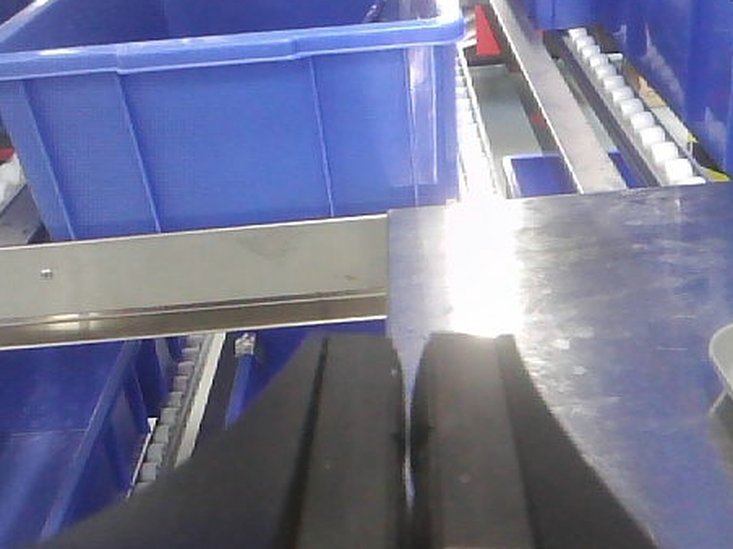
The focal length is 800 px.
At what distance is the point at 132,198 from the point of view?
2.042 feet

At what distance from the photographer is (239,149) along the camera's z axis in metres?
0.592

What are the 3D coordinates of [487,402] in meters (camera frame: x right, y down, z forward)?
(0.015, 0.016, 0.100)

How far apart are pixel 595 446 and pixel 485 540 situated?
289mm

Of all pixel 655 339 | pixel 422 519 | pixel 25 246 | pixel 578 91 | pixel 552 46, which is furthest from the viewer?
pixel 552 46

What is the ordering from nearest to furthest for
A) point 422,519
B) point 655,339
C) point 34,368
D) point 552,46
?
point 422,519 < point 655,339 < point 552,46 < point 34,368

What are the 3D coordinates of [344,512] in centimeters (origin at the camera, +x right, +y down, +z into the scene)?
(-0.2, 2.3, 8.2)

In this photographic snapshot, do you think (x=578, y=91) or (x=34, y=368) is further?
(x=34, y=368)

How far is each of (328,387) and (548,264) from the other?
41.2cm

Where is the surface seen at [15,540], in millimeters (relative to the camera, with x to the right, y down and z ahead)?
(-473, 356, 1140)

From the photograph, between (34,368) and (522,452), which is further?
(34,368)

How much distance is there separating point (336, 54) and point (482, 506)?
0.487 m

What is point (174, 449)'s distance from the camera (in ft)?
4.217

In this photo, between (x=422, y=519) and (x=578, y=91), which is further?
(x=578, y=91)

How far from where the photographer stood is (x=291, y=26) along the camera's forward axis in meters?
0.949

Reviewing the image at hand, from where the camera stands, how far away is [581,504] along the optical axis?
82 millimetres

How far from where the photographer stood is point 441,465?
0.287 feet

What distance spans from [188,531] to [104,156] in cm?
56.6

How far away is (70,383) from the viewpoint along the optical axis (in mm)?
1332

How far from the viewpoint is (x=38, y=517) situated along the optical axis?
1.184 metres

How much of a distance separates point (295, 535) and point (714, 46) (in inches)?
25.37

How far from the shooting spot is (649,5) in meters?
0.768

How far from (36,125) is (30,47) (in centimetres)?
8.4
